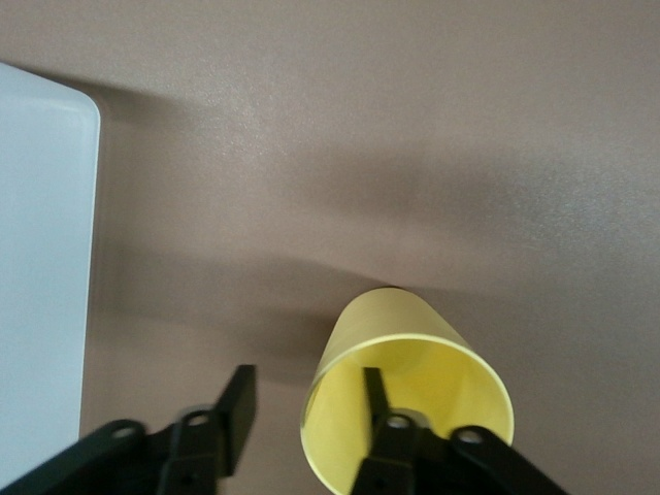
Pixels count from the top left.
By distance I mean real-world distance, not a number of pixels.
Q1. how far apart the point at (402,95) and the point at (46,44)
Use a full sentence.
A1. The Euclidean distance from the point at (402,95) to the point at (46,44) measures 176 millimetres.

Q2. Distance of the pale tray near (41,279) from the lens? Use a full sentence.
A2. In this image, the depth of the pale tray near (41,279) is roughly 182 millimetres.

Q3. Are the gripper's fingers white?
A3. No, they are black.

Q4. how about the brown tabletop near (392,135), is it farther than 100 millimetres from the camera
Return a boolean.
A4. true

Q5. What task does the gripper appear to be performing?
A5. The gripper appears to be grasping or releasing a cup by its rim.

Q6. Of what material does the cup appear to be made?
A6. Most likely plastic

